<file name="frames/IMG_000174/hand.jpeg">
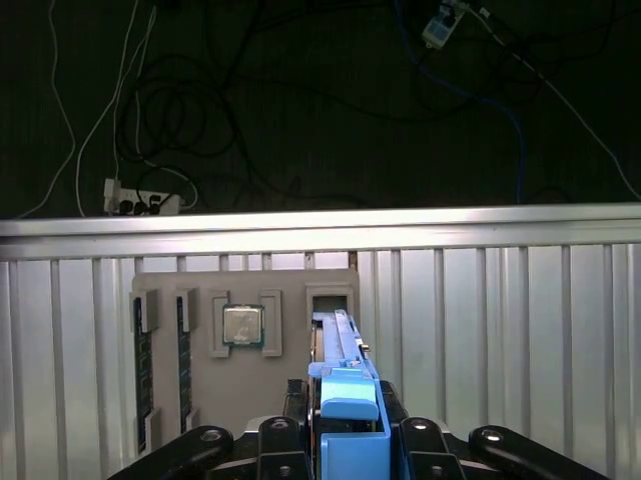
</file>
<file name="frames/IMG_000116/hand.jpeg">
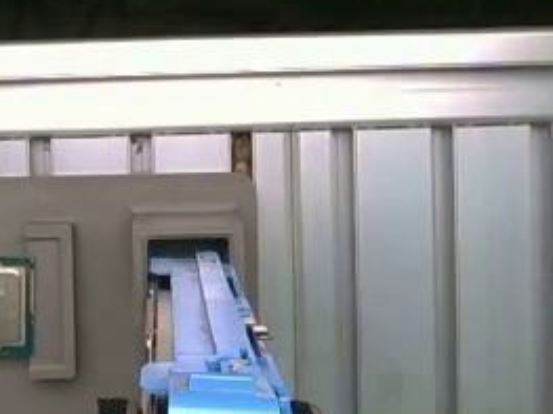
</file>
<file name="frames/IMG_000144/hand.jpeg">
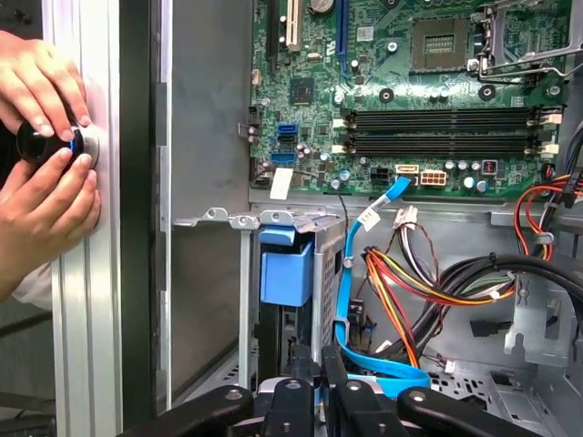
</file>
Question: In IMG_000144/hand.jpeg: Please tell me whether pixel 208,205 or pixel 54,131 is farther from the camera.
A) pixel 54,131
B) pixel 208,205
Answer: A

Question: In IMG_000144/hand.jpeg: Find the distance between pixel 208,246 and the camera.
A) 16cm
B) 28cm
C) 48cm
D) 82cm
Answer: B

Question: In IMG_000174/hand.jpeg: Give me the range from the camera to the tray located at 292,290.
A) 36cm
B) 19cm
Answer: A

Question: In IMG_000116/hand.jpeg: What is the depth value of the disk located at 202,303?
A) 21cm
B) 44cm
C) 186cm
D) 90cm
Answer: A

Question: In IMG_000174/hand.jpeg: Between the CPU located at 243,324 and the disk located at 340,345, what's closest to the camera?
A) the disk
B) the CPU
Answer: A

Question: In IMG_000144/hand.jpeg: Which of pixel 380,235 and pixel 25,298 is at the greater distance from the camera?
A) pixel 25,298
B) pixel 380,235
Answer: A

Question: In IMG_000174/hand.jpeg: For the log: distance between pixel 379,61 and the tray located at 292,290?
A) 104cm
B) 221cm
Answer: A

